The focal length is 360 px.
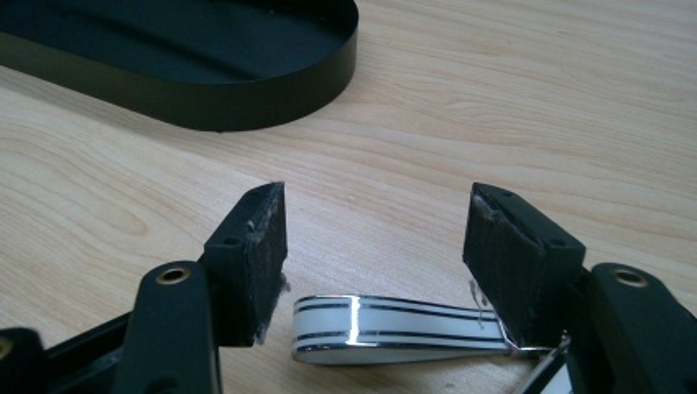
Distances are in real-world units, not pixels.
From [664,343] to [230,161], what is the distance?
17.2 centimetres

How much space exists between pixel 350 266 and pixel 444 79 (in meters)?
0.153

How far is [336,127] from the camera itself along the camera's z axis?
201 mm

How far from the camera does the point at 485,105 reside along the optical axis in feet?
0.720

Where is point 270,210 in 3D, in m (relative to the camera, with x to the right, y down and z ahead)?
(-0.019, 0.003, 0.087)

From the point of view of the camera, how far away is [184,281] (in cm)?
6.5

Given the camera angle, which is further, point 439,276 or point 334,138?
point 334,138

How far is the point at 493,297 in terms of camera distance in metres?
0.087

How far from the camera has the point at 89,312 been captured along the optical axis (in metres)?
0.130

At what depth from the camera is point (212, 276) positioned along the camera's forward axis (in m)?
0.071

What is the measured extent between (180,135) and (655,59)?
13.21 inches

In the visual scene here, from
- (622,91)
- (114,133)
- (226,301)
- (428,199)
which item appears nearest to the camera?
(226,301)

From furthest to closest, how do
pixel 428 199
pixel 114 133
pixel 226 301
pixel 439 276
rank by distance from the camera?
pixel 114 133, pixel 428 199, pixel 439 276, pixel 226 301

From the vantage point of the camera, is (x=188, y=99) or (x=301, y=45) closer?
(x=188, y=99)

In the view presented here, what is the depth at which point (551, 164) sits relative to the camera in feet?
0.618

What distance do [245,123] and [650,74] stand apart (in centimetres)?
27.9

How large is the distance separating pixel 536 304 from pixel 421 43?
23.9 cm

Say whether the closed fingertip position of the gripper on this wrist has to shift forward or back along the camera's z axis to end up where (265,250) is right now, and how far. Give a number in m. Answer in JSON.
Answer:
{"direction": "back", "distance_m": 0.031}

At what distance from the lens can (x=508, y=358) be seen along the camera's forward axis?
0.124 metres

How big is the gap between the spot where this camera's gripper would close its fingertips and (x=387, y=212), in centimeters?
5.3

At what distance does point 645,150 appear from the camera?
0.652 feet

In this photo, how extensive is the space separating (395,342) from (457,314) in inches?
1.06

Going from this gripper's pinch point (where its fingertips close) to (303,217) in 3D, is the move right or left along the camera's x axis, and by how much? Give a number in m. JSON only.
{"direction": "left", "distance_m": 0.029}

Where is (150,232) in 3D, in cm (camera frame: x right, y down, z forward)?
(-8.5, 1.5, 15.3)

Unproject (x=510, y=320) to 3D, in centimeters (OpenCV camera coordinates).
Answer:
(3.6, 2.8, 8.0)

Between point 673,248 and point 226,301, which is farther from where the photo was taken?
point 673,248

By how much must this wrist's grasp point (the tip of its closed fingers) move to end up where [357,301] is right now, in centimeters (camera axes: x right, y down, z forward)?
(-0.6, 2.7, 0.2)
